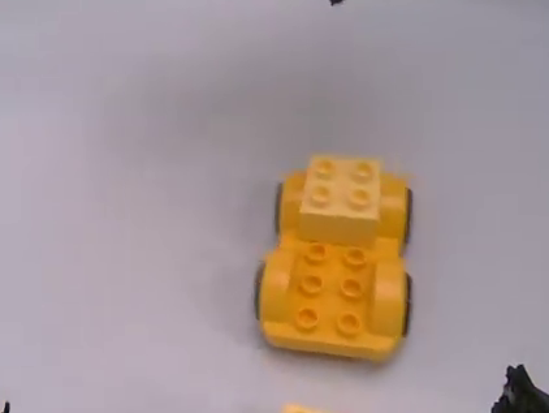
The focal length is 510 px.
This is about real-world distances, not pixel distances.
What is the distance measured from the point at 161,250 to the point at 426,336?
130 millimetres

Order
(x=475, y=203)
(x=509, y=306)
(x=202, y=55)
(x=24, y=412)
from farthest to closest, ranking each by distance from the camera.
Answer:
(x=202, y=55) → (x=475, y=203) → (x=509, y=306) → (x=24, y=412)

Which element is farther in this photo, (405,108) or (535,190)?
(405,108)

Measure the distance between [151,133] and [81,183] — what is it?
0.054 metres

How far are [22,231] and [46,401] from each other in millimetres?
104

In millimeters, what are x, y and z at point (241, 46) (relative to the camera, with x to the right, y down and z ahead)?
(-25, -118, 377)

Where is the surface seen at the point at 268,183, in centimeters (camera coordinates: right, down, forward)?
(-0.4, -1.3, 28.0)

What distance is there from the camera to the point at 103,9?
43.8cm

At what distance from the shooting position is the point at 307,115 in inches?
12.47

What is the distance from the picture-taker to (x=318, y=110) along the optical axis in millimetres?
319

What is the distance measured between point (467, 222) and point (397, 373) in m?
0.088

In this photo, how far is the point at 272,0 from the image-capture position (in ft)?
1.380

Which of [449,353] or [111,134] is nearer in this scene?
[449,353]

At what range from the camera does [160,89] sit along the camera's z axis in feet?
1.142

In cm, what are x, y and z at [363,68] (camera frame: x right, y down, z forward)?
(5.9, -9.1, 34.5)

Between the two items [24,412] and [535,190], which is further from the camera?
[535,190]

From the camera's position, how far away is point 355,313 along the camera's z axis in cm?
19.5

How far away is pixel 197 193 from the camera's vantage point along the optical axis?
0.278 m

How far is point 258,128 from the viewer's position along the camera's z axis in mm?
311

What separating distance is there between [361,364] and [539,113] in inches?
7.49

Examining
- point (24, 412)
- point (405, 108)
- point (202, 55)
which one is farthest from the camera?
point (202, 55)

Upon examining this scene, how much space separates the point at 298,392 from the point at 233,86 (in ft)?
0.700

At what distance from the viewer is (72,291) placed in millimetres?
239
